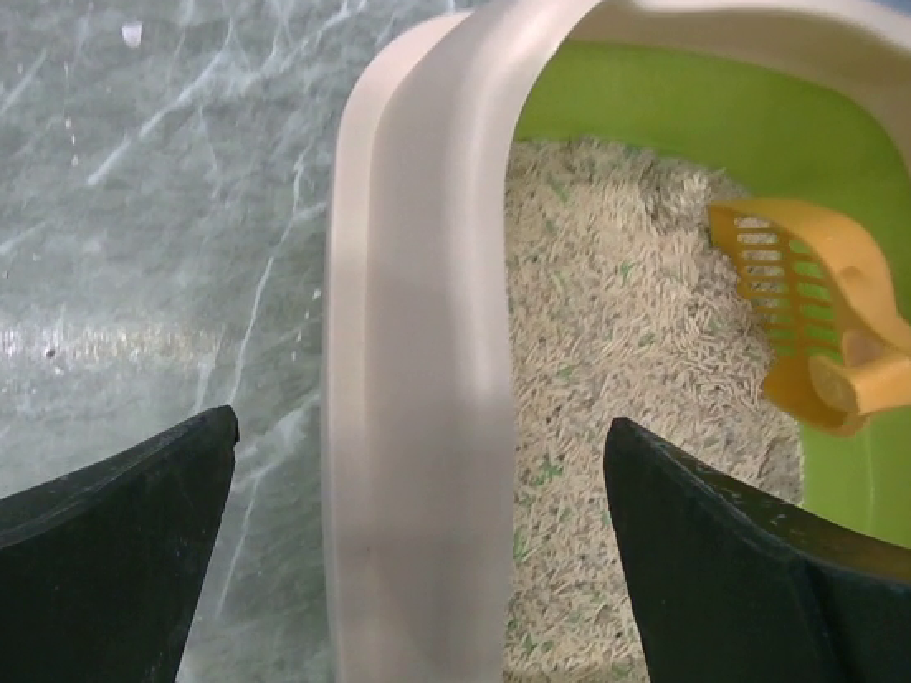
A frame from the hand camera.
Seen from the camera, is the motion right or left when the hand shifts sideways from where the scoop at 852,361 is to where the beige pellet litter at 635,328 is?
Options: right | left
left
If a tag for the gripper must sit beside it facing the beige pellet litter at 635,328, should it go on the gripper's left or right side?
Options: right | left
right
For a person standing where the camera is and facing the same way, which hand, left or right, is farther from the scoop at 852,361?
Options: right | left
left
